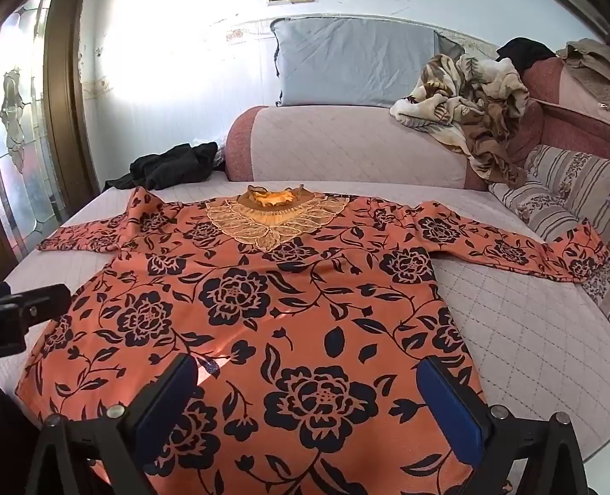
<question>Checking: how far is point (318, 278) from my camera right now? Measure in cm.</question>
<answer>approx. 29.5 cm</answer>
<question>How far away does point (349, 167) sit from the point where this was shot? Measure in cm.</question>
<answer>approx. 73.1 cm</answer>
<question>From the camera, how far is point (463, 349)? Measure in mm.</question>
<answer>approx. 203 mm</answer>
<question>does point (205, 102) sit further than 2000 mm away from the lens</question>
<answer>no</answer>
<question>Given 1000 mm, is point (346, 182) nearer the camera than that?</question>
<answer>yes</answer>
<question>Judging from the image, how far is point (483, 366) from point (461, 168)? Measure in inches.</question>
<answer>approx. 26.7 in</answer>
